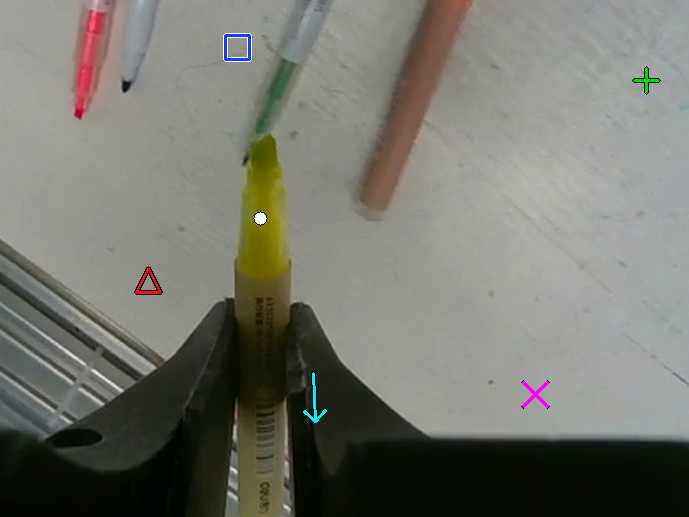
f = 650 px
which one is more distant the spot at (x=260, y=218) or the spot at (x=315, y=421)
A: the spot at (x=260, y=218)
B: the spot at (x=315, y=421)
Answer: A
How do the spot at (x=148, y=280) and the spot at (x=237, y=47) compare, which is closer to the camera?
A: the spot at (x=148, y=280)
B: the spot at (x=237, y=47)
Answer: B
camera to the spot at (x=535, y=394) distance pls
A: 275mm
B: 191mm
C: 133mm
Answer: A
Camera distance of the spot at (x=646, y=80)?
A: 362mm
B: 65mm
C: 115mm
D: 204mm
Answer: D
